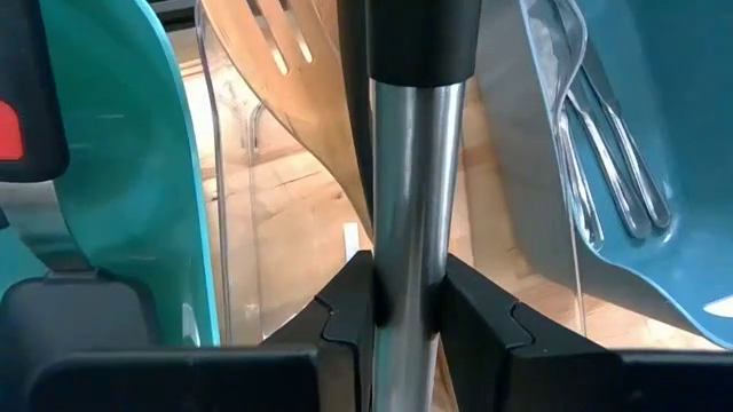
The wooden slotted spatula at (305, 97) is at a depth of 11.3 centimetres.
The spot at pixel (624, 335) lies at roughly 29.0 centimetres from the camera.
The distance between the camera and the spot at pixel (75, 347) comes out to 16.9 centimetres.
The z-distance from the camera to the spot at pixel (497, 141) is 26.5 centimetres.
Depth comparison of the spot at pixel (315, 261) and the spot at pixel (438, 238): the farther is the spot at pixel (315, 261).
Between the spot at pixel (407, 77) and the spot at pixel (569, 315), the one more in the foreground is the spot at pixel (407, 77).
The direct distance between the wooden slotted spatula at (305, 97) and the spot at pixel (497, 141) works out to 18.8 centimetres.
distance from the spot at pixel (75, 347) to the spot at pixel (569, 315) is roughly 30.9 centimetres
